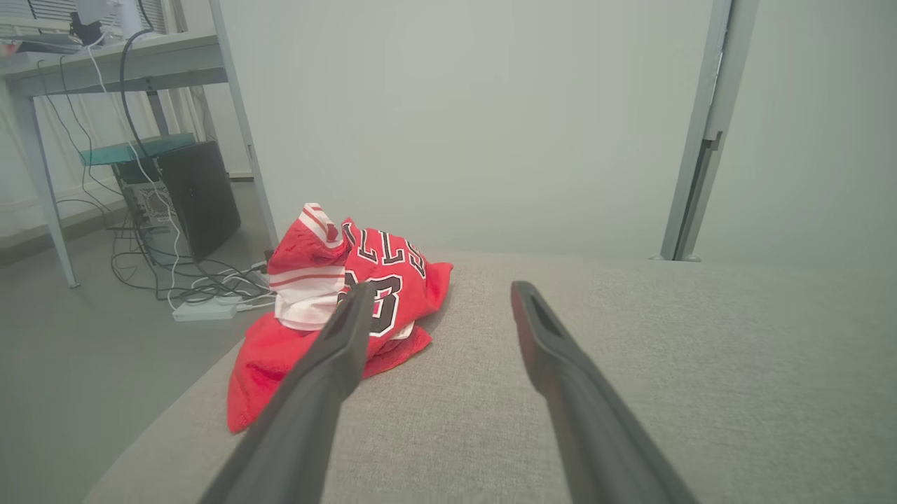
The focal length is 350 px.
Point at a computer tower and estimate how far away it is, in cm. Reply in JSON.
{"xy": [185, 170], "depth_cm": 140.0}
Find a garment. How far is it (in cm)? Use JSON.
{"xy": [328, 257], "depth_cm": 34.3}
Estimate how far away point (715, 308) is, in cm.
34.7
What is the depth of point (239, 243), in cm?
168.8
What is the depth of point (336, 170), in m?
0.832
